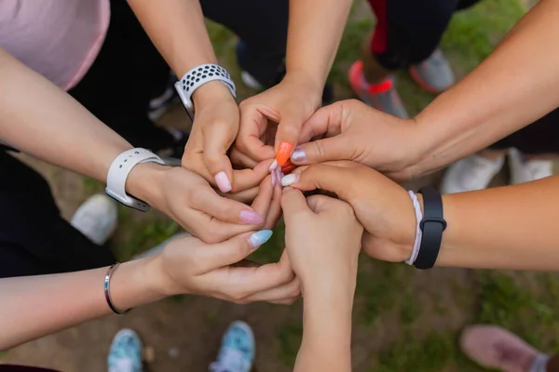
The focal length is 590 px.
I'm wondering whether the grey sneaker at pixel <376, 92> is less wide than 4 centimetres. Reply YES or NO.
NO
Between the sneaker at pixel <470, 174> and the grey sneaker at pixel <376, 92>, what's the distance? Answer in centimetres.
29 centimetres
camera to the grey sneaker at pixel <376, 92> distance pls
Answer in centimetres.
140 centimetres
